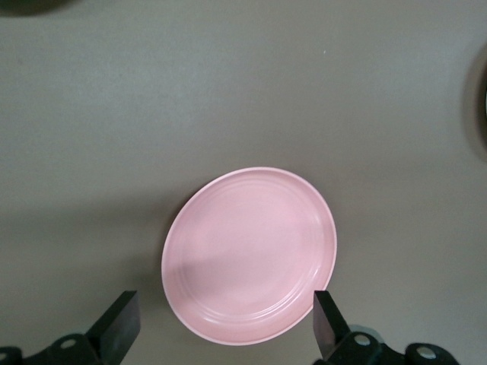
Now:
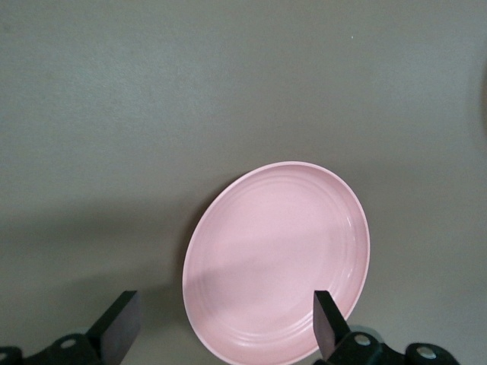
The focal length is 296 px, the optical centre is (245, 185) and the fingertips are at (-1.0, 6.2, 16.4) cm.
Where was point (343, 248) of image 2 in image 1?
[313, 244]
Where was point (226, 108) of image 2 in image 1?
[203, 120]
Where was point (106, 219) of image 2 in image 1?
[99, 214]
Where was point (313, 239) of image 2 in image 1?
[285, 236]
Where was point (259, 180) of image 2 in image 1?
[233, 183]
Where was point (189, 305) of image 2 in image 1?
[169, 290]
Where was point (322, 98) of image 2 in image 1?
[295, 108]
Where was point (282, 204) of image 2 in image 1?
[255, 204]
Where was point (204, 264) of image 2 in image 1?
[183, 254]
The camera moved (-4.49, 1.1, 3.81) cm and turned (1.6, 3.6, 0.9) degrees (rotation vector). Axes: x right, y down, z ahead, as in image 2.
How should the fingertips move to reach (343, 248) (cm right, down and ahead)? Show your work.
Same point in image 1: (313, 244)
Lens distortion: small
Corrected for the turn = (313, 244) rotated by (-1.6, -3.6, -0.9) degrees = (295, 251)
Disparity in x = 295 − 343 = -48 px
Pixels from centre = 295 − 245 = 50 px
Depth = (focal length × move right − pixels from centre × move ahead) ÷ disparity = (296 × (-4.49) − 50 × 3.81) ÷ (-48) = (-1329.04 − 190.5) ÷ (-48) = -1519.54 ÷ (-48) = 31.7 cm
Right of the camera = (x − centre x) × depth ÷ focal length = (343 − 245) × 31.7 ÷ 296 = 10.5 cm
Down from the camera = (y − centre y) × depth ÷ focal length = (248 − 185) × 31.7 ÷ 296 = 6.7 cm
Offset = (right, down, depth) − fingertips = (10.5, 6.7, 31.7) − (-1.0, 6.2, 16.4) = (11.5, 0.5, 15.3) cm
If I closed now, would that point be between the fingertips? no
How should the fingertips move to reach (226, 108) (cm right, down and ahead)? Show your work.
Same point in image 1: (203, 120)
Lens distortion: small
Corrected for the turn = (203, 120) rotated by (-1.6, -3.6, -0.9) degrees = (183, 129)
Disparity in x = 183 − 226 = -43 px
Pixels from centre = 183 − 245 = -62 px
Depth = (focal length × move right − pixels from centre × move ahead) ÷ disparity = (296 × (-4.49) − (-62) × 3.81) ÷ (-43) = (-1329.04 − (-236.22)) ÷ (-43) = -1092.82 ÷ (-43) = 25.4 cm
Right of the camera = (x − centre x) × depth ÷ focal length = (226 − 245) × 25.4 ÷ 296 = -1.6 cm
Down from the camera = (y − centre y) × depth ÷ focal length = (108 − 185) × 25.4 ÷ 296 = -6.6 cm
Offset = (right, down, depth) − fingertips = (-1.6, -6.6, 25.4) − (-1.0, 6.2, 16.4) = (-0.6, -12.8, 9.0) cm
If I closed now, would that point be between the fingertips? no
